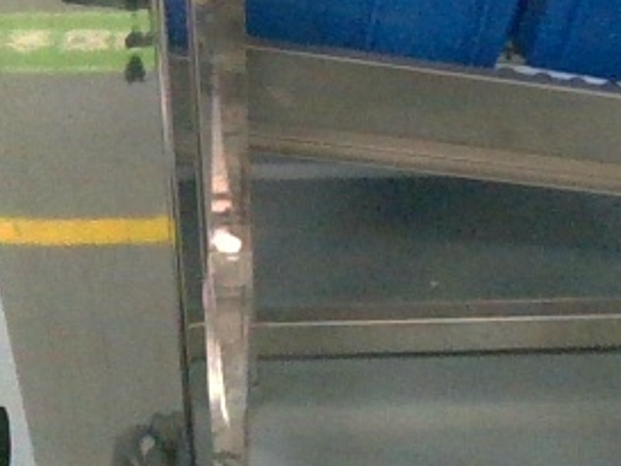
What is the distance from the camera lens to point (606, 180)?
890 mm

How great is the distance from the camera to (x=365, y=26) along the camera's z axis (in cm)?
84.3

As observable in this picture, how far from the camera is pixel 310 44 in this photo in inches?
33.52

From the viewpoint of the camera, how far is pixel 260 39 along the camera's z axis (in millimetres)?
816

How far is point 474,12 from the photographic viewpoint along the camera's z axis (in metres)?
0.842
